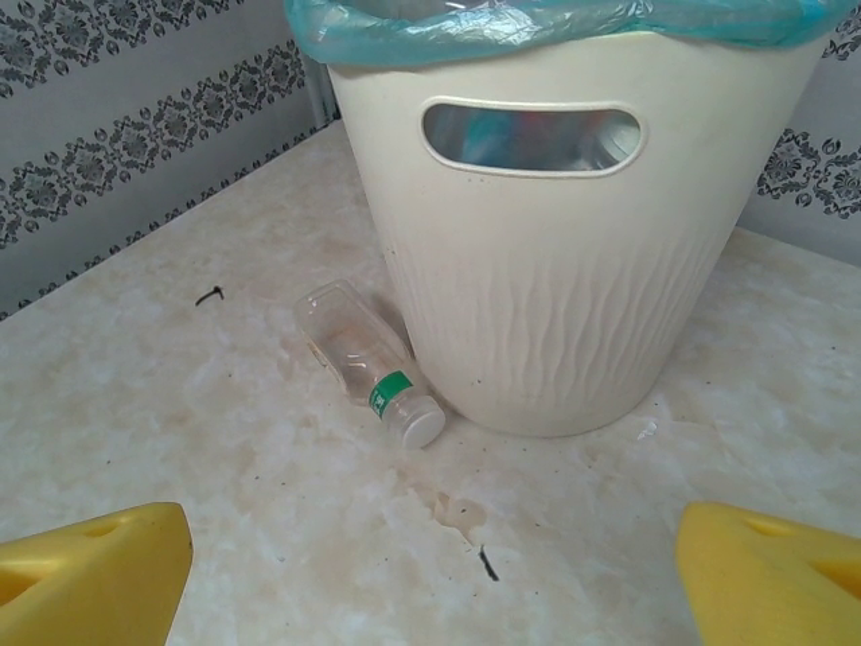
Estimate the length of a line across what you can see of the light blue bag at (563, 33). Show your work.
Real size ≈ 21.1 cm
Endpoints: (295, 33), (825, 33)
Apparent size = 825 - 295 = 530 px
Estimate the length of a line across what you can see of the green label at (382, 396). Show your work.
Real size ≈ 3.5 cm
Endpoints: (371, 409), (403, 375)
Apparent size = √((403 - 371)² + (409 - 375)²) = 47 px
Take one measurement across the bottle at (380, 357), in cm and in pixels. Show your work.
Real size ≈ 6.0 cm
Endpoints: (343, 388), (401, 340)
Apparent size = √((401 - 343)² + (388 - 340)²) = 75 px
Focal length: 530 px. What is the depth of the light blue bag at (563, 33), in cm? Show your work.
Depth = focal length × real size / apparent size = 530 × 21.1 / 530 = 21.1 cm
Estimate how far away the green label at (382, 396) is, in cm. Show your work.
Depth = focal length × real size / apparent size = 530 × 3.5 / 47 = 39.5 cm
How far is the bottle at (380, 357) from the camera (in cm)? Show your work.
Depth = focal length × real size / apparent size = 530 × 6.0 / 75 = 42.4 cm
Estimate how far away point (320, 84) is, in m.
0.813
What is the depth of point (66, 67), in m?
0.565
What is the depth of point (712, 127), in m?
0.205
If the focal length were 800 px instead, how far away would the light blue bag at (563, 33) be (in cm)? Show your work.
Depth = focal length × real size / apparent size = 800 × 21.1 / 530 = 31.8 cm
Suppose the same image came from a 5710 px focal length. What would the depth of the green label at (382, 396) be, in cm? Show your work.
Depth = focal length × real size / apparent size = 5710 × 3.5 / 47 = 425.2 cm
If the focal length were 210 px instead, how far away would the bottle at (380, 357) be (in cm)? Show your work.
Depth = focal length × real size / apparent size = 210 × 6.0 / 75 = 16.8 cm
